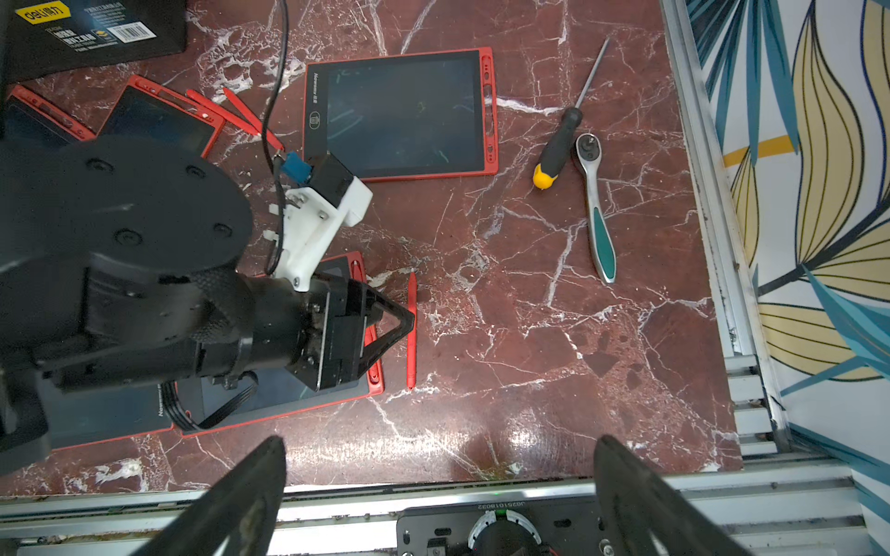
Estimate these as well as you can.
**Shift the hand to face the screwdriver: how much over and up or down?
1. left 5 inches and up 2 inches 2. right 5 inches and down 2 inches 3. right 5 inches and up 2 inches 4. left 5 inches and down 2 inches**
3. right 5 inches and up 2 inches

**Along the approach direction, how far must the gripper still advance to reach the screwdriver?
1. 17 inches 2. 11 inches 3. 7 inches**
2. 11 inches

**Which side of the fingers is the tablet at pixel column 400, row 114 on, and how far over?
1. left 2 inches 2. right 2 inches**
1. left 2 inches

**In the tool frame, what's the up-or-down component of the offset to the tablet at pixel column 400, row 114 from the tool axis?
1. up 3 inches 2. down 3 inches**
1. up 3 inches

